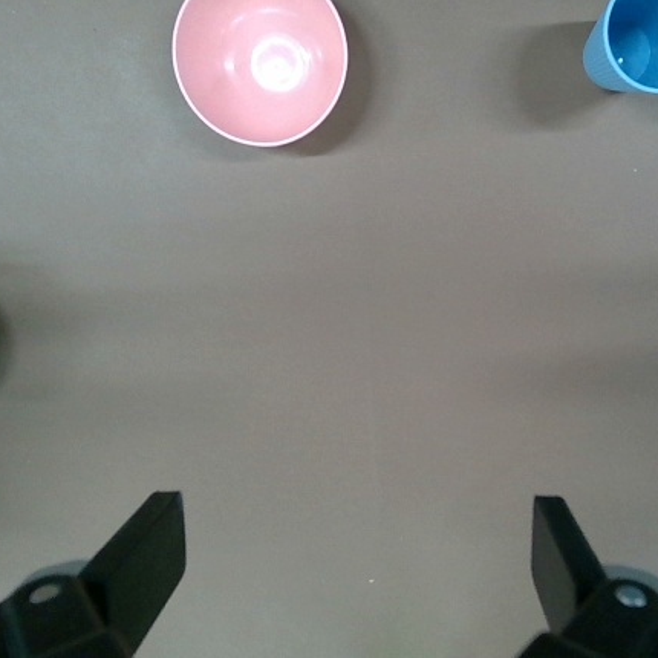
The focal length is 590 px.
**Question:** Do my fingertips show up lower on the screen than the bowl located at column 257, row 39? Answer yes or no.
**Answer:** Yes.

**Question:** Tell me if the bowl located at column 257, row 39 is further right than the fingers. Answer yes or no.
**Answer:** No.

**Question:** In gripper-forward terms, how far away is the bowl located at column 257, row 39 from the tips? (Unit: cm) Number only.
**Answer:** 36.0

